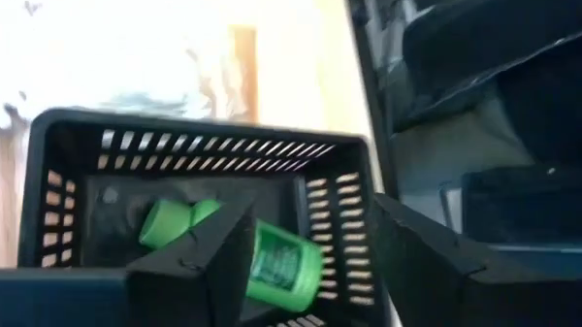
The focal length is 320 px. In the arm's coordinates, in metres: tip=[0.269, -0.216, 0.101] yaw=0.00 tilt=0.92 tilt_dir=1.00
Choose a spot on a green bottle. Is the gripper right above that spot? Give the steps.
Green bottle: pixel (263, 260)
Spot straight below the gripper: (211, 237)
Gap right in the picture ≈ 0.019 m
Gap up in the picture ≈ -0.013 m
Picture right, in the arm's axes = (cos(yaw), sin(yaw)) = (cos(0.00), sin(0.00)) = (1.000, 0.000)
Picture up, in the arm's axes = (-sin(yaw), cos(yaw)) = (0.000, 1.000)
Move = gap right × picture right + gap up × picture up = 0.019 × (1.000, 0.000) + (-0.013) × (0.000, 1.000) = (0.019, -0.013) m
Goal = tip + move = (0.269, -0.216) + (0.019, -0.013) = (0.288, -0.229) m
Length of the move = √(0.019² + (-0.013)²) = 0.023 m
Lined up (within 0.02 m)? 0.023 ≥ 0.02, so no
